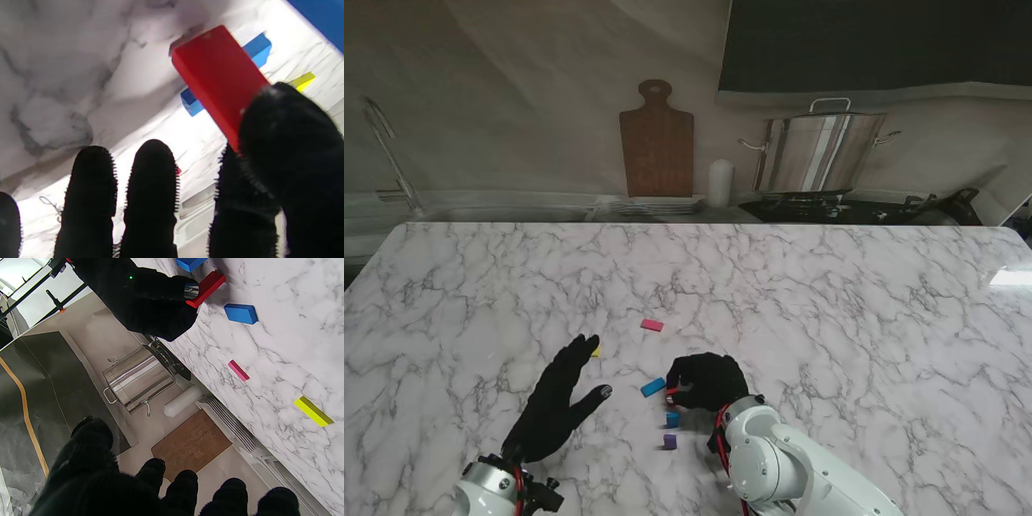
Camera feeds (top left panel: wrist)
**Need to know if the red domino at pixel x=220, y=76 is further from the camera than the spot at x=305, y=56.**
Nope

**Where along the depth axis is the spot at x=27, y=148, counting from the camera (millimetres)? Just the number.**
100

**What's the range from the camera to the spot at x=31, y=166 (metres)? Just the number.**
0.111

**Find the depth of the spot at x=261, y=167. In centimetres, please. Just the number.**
7.7

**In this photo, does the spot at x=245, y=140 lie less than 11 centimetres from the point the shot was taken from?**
Yep

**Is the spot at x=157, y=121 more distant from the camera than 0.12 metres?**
Yep

